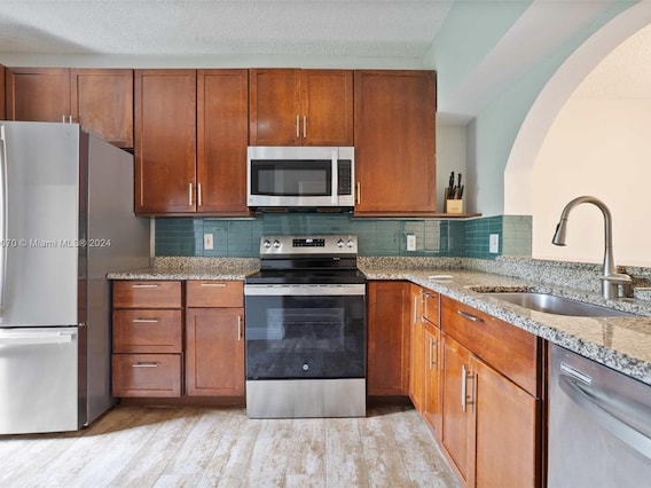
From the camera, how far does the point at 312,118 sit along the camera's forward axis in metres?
2.58

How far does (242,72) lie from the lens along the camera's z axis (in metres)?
2.58

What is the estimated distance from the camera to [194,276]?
2.34 m

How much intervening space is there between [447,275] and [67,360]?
2.24m

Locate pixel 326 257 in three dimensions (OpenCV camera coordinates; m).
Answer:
(0.00, 0.10, 2.77)

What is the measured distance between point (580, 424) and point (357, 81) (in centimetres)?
238

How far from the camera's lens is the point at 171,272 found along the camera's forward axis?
263cm

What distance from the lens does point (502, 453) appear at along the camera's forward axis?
1129 millimetres

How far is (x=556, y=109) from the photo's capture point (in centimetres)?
196

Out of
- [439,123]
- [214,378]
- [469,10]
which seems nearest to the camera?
[469,10]

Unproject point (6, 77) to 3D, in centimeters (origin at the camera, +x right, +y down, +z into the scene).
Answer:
(-220, -115, 255)

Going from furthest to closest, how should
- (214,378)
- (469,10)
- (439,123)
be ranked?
1. (439,123)
2. (214,378)
3. (469,10)

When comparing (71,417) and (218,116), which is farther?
(218,116)

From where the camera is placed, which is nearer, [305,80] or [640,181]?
[305,80]

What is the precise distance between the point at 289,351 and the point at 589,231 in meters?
2.86

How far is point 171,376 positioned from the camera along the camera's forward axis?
2.33m

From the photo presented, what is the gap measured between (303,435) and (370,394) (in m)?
0.52

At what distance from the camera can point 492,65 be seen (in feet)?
6.27

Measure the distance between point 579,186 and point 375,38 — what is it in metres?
2.25

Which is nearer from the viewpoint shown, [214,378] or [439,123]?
[214,378]

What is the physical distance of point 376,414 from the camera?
91.3 inches

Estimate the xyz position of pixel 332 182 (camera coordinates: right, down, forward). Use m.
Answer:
(0.05, -0.42, 2.53)

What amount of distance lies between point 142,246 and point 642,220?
433cm
